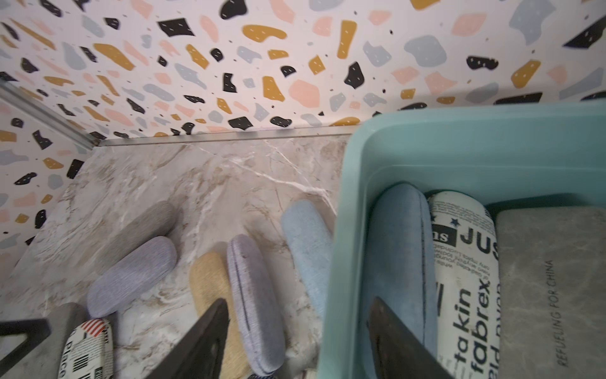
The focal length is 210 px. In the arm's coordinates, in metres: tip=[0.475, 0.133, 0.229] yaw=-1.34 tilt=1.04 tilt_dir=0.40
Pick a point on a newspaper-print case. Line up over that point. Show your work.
Newspaper-print case: at (465, 262)
Going straight down, the gripper lands at: (344, 322)
Gap right in the image ≈ 0.112 m
Gap up in the image ≈ 0.037 m
Image right, in the arm's axes = (cos(yaw), sin(yaw)) = (cos(-1.34), sin(-1.34)) = (0.229, -0.973)
Image up, in the arm's axes = (-sin(yaw), cos(yaw)) = (0.973, 0.229)
Move = gap right × image right + gap up × image up = 0.112 × (0.229, -0.973) + 0.037 × (0.973, 0.229) = (0.062, -0.101) m
Target = tip + move = (0.475, 0.133) + (0.062, -0.101) = (0.537, 0.032) m
Length of the move = √(0.062² + (-0.101)²) = 0.119 m
Lined up to begin with (within 0.02 m)? 0.119 ≥ 0.02, so no
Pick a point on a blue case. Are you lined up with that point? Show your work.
Blue case: at (400, 249)
Going straight down, the gripper lands at: (344, 322)
Gap right in the image ≈ 0.061 m
Gap up in the image ≈ 0.045 m
Image right, in the arm's axes = (cos(yaw), sin(yaw)) = (cos(-1.34), sin(-1.34)) = (0.229, -0.973)
Image up, in the arm's axes = (-sin(yaw), cos(yaw)) = (0.973, 0.229)
Move = gap right × image right + gap up × image up = 0.061 × (0.229, -0.973) + 0.045 × (0.973, 0.229) = (0.058, -0.049) m
Target = tip + move = (0.475, 0.133) + (0.058, -0.049) = (0.533, 0.084) m
Length of the move = √(0.058² + (-0.049)²) = 0.076 m
Lined up (within 0.02 m)? 0.076 ≥ 0.02, so no
